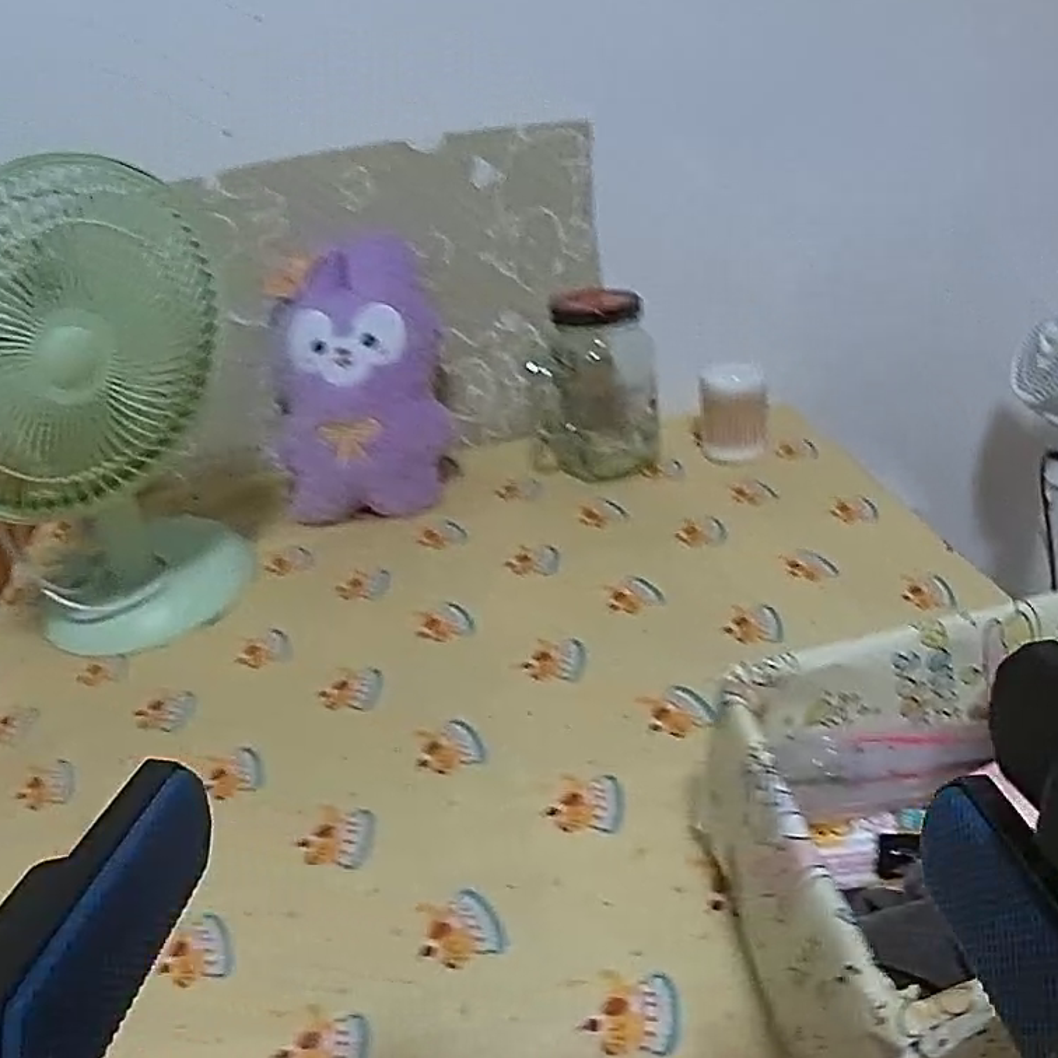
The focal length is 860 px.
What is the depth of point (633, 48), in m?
0.653
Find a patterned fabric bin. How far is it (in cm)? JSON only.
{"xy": [880, 1057], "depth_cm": 17.7}
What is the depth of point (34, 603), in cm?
58.7
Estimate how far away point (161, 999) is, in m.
0.289
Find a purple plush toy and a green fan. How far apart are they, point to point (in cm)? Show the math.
Purple plush toy: at (367, 431), depth ~ 63.4 cm
Green fan: at (48, 316), depth ~ 39.4 cm
Offset in the image plane ~ 13.6 cm
Depth offset = 63.4 - 39.4 = 24.0 cm
Total distance = sqrt(offset in the image plane**2 + depth offset**2) = sqrt(13.6**2 + 24.0**2) = 27.6 cm
